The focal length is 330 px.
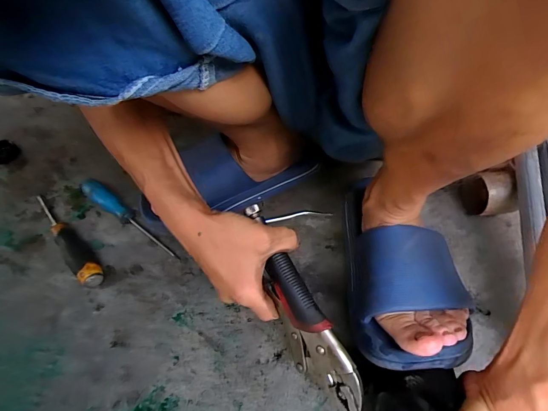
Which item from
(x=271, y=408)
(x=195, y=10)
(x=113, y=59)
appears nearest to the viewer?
(x=195, y=10)

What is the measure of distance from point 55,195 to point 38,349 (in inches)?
9.25

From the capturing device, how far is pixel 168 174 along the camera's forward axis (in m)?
0.328

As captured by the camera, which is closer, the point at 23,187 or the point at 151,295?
the point at 151,295

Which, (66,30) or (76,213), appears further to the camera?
(76,213)

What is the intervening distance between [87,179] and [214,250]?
31.5 centimetres

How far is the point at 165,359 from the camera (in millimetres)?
369

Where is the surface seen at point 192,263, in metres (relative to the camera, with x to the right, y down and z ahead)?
(-0.110, 0.078, 0.443)

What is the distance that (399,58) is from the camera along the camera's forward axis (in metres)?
0.169

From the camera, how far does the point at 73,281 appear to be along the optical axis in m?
0.449

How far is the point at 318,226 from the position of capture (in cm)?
47.8

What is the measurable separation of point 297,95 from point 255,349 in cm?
27.9

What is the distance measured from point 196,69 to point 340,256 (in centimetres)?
32.7

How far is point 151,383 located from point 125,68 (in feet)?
1.049

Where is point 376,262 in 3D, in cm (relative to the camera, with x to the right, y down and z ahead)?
(10.9, 6.1, 35.0)

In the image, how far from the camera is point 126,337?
15.10 inches

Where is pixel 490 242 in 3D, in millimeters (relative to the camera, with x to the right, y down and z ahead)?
(302, 51, 459)

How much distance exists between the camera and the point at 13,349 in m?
0.358

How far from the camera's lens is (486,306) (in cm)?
40.8

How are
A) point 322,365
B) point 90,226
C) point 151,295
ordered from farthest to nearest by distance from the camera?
1. point 90,226
2. point 151,295
3. point 322,365

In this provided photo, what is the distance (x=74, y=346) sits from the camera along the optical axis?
37.5 centimetres

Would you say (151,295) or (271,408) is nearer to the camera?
(271,408)

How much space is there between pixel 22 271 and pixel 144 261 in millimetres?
154
